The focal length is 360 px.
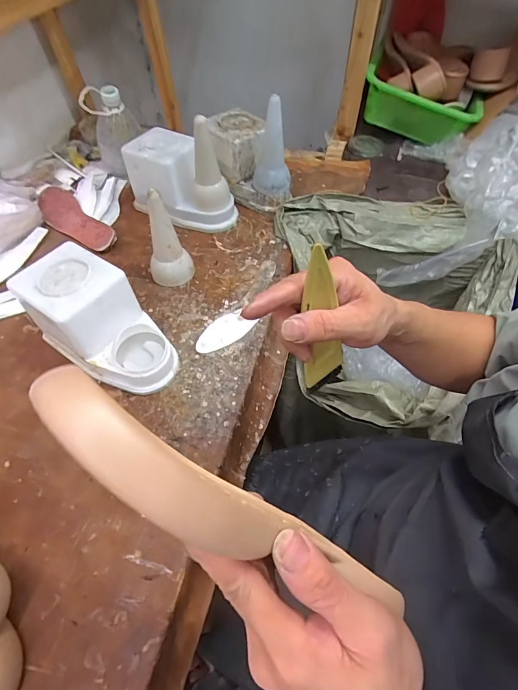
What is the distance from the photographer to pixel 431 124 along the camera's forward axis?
0.75m

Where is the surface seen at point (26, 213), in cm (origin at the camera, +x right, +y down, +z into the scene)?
(-41.4, -23.4, 64.6)

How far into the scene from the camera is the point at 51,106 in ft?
2.75

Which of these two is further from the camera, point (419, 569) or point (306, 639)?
point (419, 569)

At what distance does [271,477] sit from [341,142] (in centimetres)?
73.3

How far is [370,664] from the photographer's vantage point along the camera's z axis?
0.16 meters

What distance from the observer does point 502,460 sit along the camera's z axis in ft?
0.81

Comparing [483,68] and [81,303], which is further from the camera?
[483,68]

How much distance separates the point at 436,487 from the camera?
13.39 inches

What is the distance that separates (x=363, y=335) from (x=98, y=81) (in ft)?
3.56

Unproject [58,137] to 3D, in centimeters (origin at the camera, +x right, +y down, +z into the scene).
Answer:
(-48.1, -50.0, 87.2)

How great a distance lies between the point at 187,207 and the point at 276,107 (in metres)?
0.21

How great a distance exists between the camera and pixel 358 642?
163 mm

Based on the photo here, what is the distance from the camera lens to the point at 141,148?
620 mm

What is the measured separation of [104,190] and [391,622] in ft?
2.69

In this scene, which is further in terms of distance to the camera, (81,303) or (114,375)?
(114,375)

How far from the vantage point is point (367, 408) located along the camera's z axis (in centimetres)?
67.6

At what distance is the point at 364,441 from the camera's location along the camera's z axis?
0.59 metres

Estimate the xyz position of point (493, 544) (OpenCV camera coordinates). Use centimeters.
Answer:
(16.0, 13.6, 24.7)

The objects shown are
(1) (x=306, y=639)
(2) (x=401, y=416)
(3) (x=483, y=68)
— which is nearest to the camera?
(1) (x=306, y=639)

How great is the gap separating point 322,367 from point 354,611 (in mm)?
170

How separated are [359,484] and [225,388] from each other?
0.762 feet

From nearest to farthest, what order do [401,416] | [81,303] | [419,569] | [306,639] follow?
[306,639]
[419,569]
[81,303]
[401,416]
